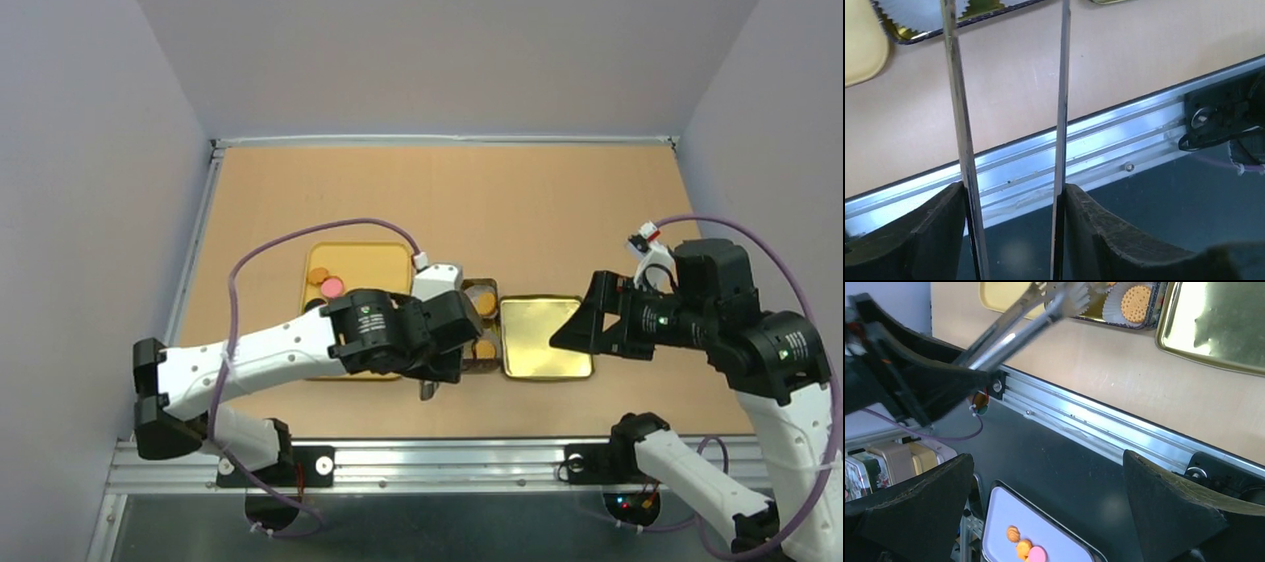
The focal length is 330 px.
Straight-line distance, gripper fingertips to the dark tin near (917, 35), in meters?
Approx. 0.174 m.

